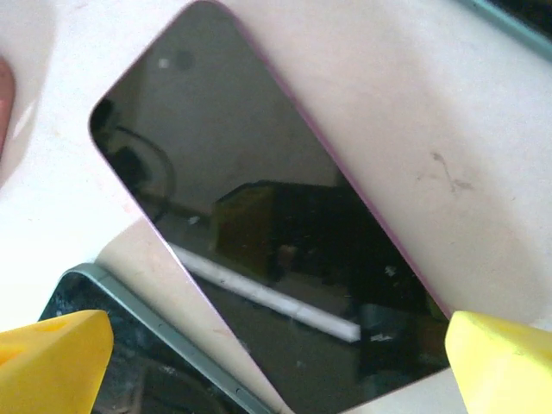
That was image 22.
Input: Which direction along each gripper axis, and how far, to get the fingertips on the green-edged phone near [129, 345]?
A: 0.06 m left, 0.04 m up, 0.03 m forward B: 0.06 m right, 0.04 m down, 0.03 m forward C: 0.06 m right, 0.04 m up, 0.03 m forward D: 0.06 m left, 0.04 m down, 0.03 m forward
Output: D
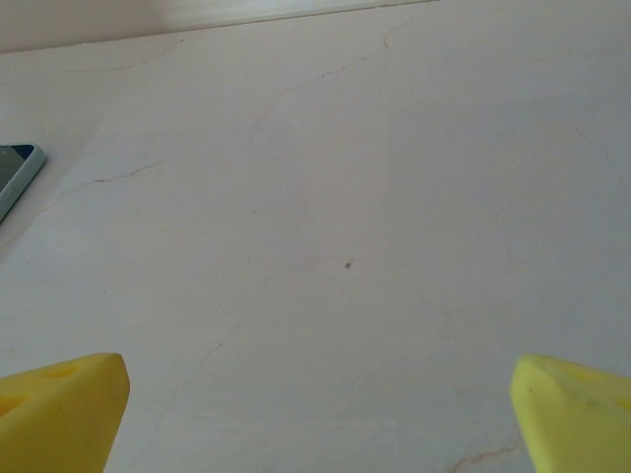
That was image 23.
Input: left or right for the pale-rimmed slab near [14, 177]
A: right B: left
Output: B
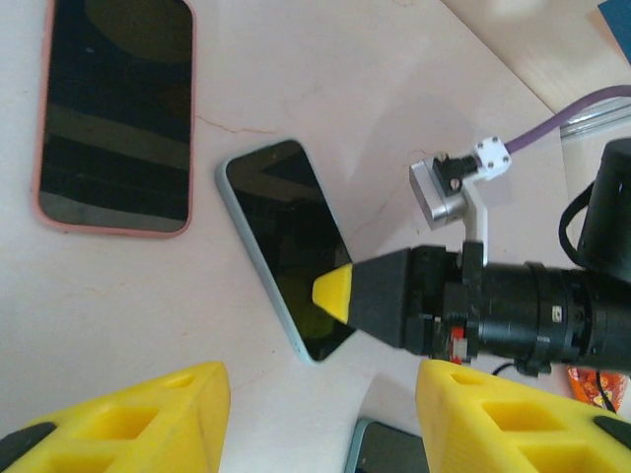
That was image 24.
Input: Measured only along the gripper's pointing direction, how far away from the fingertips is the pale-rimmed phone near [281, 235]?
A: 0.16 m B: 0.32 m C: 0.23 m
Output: A
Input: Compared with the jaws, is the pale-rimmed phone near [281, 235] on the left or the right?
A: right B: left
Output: B
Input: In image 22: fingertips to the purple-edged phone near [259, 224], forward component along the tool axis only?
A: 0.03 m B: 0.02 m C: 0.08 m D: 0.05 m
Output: A
